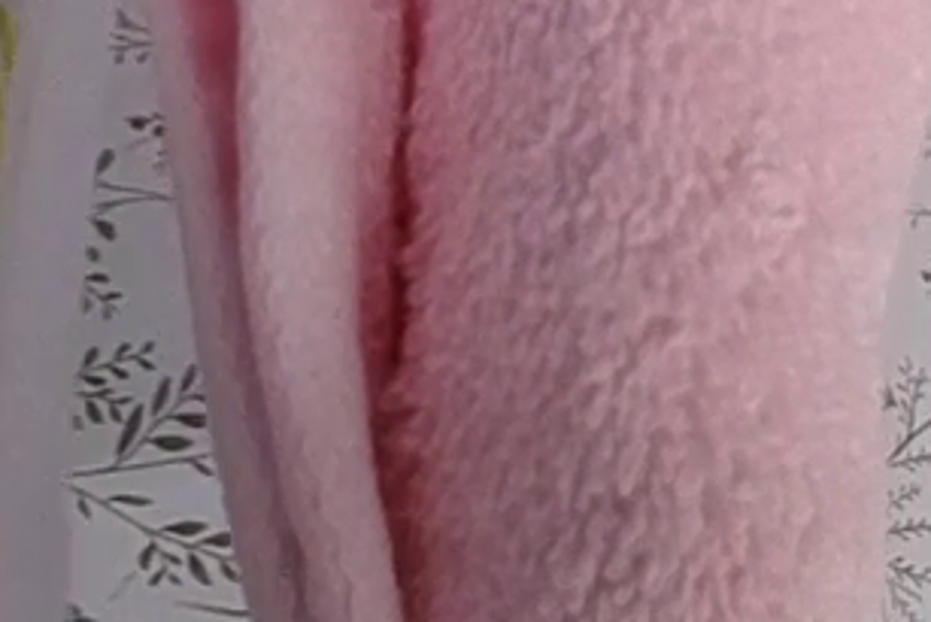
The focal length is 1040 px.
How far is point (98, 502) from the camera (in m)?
0.244
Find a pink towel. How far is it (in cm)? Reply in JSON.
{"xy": [541, 150], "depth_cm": 6.8}
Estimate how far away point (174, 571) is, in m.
0.247
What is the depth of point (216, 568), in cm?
25.1
